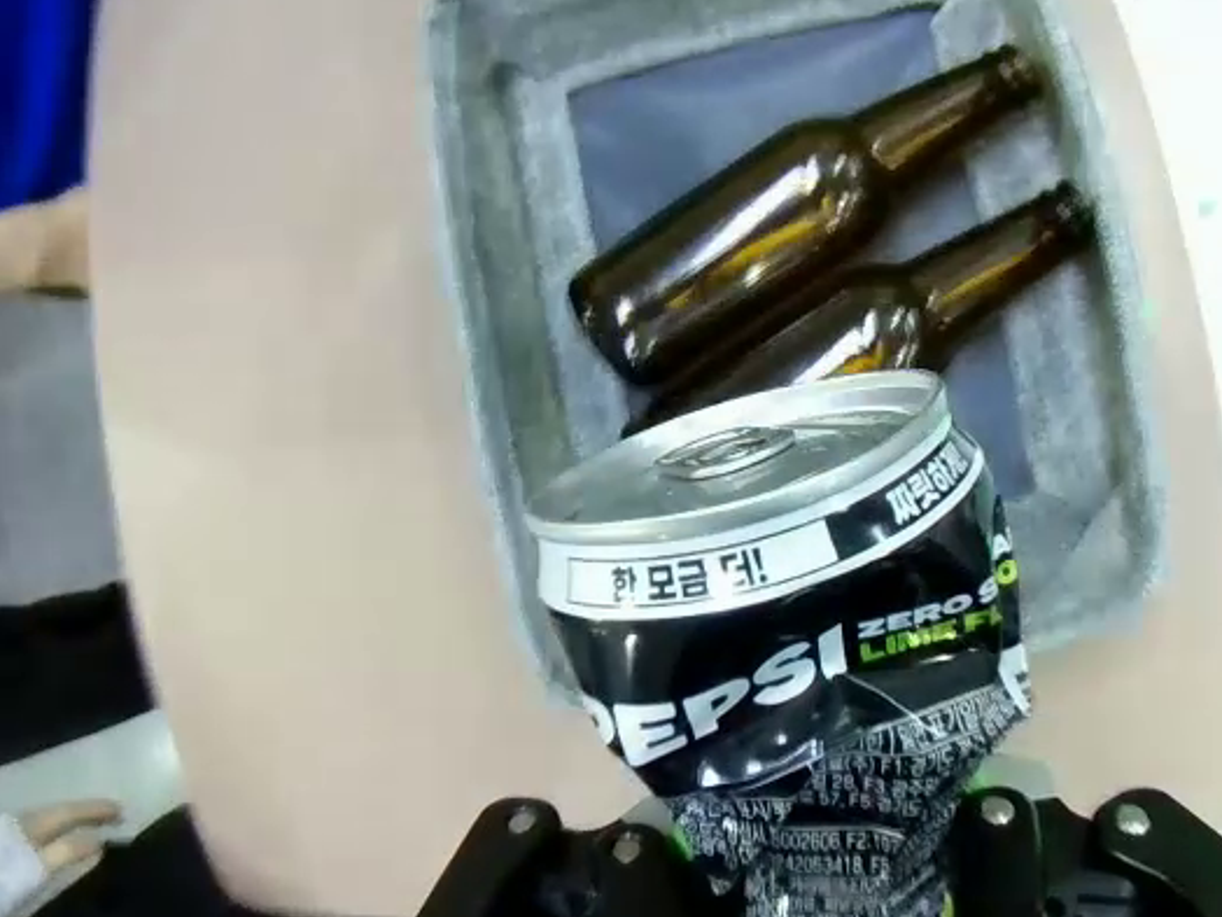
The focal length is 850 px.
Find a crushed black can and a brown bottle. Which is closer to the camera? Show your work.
Crushed black can: at (782, 572), depth: about 9.7 cm
Brown bottle: at (719, 257), depth: about 28.8 cm
Compare the depths: 9.7 < 28.8
Closer to the camera: crushed black can
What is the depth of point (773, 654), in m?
0.099
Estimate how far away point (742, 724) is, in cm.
10.1
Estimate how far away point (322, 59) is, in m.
0.369
